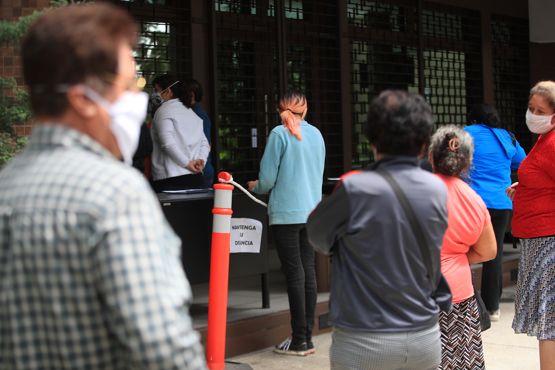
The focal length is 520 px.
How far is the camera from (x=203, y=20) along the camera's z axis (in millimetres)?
5887

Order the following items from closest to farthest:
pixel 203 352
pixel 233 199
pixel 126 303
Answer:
1. pixel 126 303
2. pixel 203 352
3. pixel 233 199

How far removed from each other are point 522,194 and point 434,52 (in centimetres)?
546

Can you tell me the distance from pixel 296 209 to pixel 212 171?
1853mm

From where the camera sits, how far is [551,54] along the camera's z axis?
9.52 metres

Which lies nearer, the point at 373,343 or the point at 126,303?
the point at 126,303

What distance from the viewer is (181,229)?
3.82m

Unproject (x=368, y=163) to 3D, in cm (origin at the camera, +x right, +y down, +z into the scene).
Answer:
(137, -32, 777)

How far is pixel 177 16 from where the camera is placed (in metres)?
5.82

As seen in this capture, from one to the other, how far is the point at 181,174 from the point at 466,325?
2816 millimetres

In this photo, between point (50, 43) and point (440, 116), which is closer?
point (50, 43)

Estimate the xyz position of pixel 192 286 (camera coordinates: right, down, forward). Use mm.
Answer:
(-811, 970, 4961)

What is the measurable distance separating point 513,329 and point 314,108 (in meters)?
4.07

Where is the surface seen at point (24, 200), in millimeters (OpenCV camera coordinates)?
(-508, 31, 1042)

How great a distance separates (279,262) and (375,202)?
15.8ft

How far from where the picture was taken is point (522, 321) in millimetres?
3199

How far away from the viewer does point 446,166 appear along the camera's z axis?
8.20 ft

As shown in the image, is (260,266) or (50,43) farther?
(260,266)

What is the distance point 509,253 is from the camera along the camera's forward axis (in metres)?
6.75

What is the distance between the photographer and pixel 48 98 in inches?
41.8

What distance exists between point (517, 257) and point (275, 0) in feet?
14.0

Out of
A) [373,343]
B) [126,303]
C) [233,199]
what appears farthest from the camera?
[233,199]

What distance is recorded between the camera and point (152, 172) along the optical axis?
4.60 m
